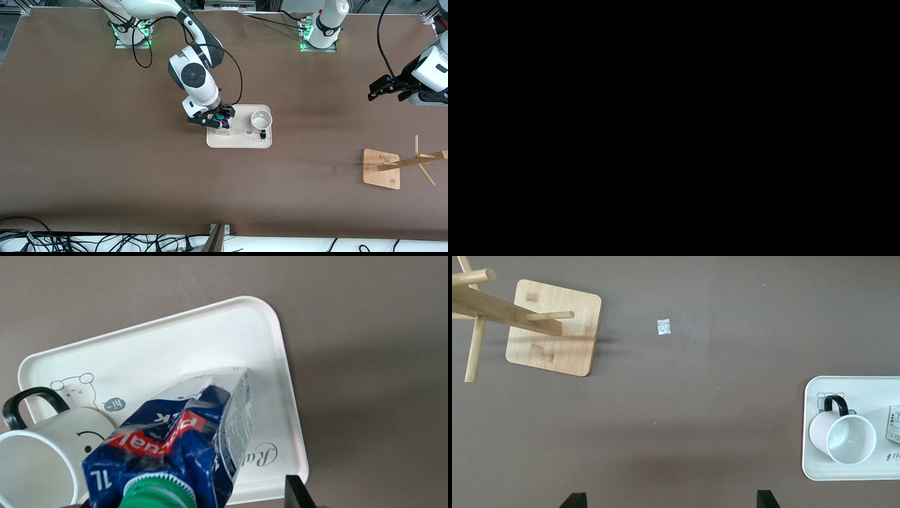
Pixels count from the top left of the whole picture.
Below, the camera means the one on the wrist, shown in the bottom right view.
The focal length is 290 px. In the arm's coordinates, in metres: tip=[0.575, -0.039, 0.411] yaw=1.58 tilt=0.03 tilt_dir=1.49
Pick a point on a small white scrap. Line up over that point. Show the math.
Small white scrap: at (664, 326)
Spot straight below the gripper: (680, 401)
Gap right in the picture ≈ -0.029 m
Gap up in the picture ≈ 0.150 m
Picture right, in the arm's axes = (cos(yaw), sin(yaw)) = (cos(1.58), sin(1.58)) = (-0.009, 1.000)
Picture up, in the arm's axes = (-sin(yaw), cos(yaw)) = (-1.000, -0.009)
Move = gap right × picture right + gap up × picture up = -0.029 × (-0.009, 1.000) + 0.150 × (-1.000, -0.009) = (-0.150, -0.030) m
Target = tip + move = (0.575, -0.039) + (-0.150, -0.030) = (0.425, -0.069) m
Length of the move = √((-0.150)² + (-0.030)²) = 0.153 m
Lined up before moving (within 0.02 m)? 0.153 ≥ 0.02, so no
